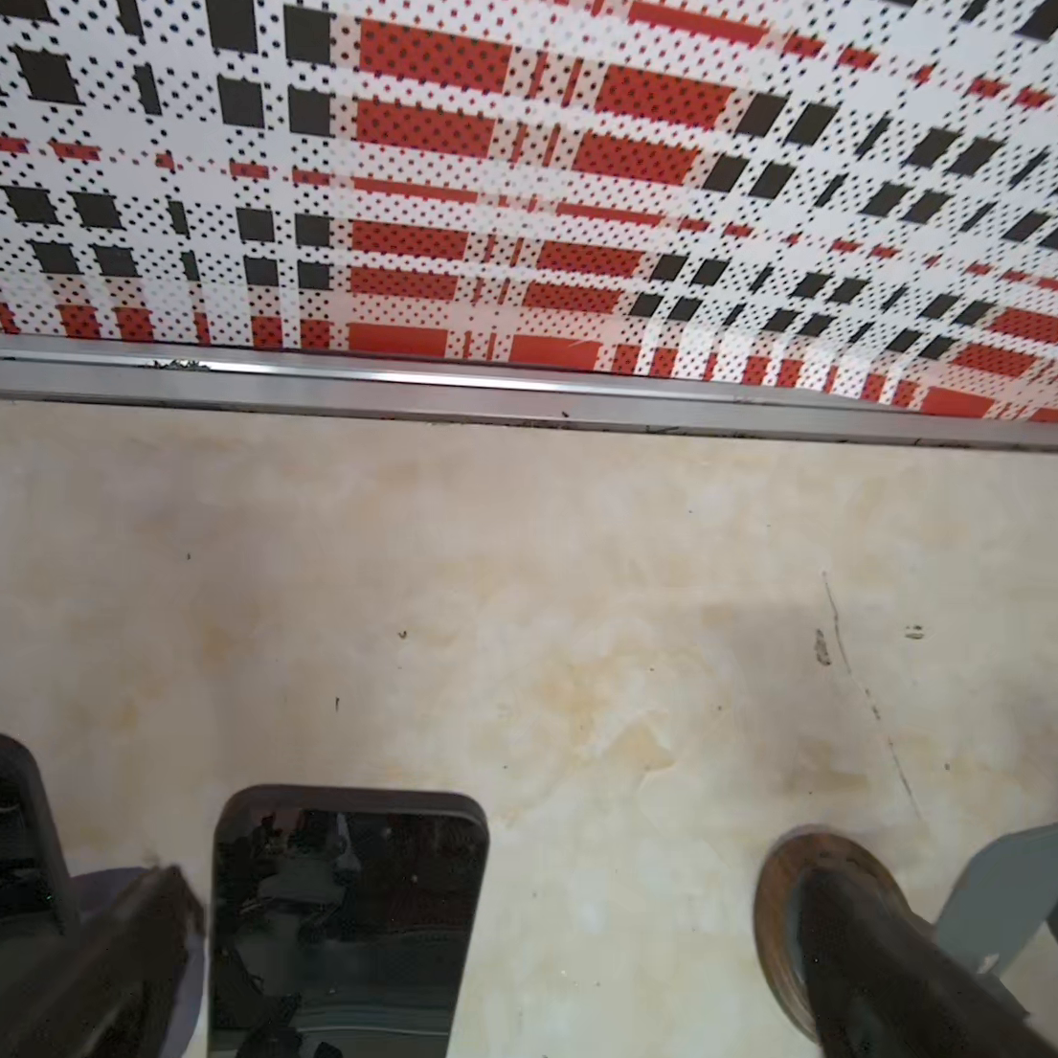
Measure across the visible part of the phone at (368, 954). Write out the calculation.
Actual span ≈ 7.0 cm
Edge pixels: (214, 950), (467, 957)
Apparent span = √((467 − 214)² + (957 − 950)²) = 253 px
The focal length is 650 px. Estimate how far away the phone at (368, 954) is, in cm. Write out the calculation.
Depth = focal length × actual span ÷ apparent span = 650 × 7.0 ÷ 253 = 18.0 cm
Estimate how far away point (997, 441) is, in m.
0.548
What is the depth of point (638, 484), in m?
0.428
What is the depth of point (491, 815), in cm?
32.5
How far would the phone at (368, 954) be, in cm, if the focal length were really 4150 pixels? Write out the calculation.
Depth = focal length × actual span ÷ apparent span = 4150 × 7.0 ÷ 253 = 114.8 cm
